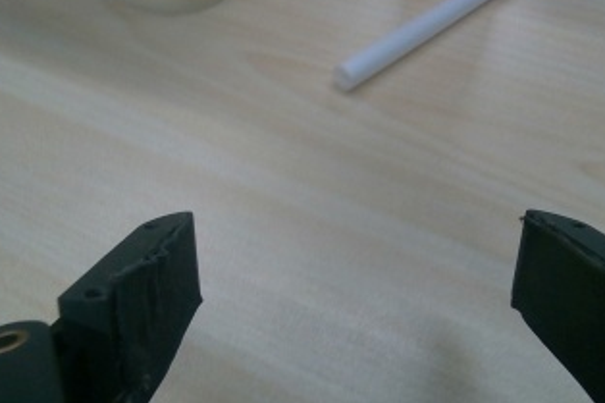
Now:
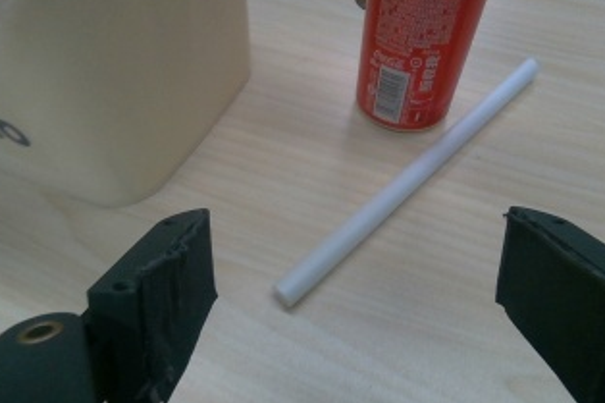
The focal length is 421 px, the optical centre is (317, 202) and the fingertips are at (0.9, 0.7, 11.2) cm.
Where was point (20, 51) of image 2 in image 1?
out of view
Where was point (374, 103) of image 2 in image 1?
out of view
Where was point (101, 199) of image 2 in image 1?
[161, 5]
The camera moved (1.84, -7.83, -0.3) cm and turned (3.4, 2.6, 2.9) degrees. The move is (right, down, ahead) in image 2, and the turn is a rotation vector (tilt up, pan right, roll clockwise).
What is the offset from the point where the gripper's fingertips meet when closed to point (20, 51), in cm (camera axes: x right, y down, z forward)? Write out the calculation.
Match in image 1: out of view, so can't triangulate
Depth ≈ 13.2 cm
Right of the camera = (x - centre x) · depth / focal length = (20 - 317) · 13.2 / 421 = -9.3 cm
Down from the camera = (y - centre y) · depth / focal length = (51 - 202) · 13.2 / 421 = -4.7 cm
Offset = (right, down, depth) - fingertips = (-9.3, -4.7, 13.2) - (0.9, 0.7, 11.2) = (-10.2, -5.4, 2.0) cm
If I closed now, would that point be between the fingertips? no
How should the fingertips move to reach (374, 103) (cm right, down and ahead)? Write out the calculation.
Match in image 1: out of view, so can't triangulate
Depth ≈ 23.2 cm
Right of the camera = (x - centre x) · depth / focal length = (374 - 317) · 23.2 / 421 = 3.1 cm
Down from the camera = (y - centre y) · depth / focal length = (103 - 202) · 23.2 / 421 = -5.5 cm
Offset = (right, down, depth) - fingertips = (3.1, -5.5, 23.2) - (0.9, 0.7, 11.2) = (2.2, -6.2, 12.0) cm
If I closed now, would that point be between the fingertips? no
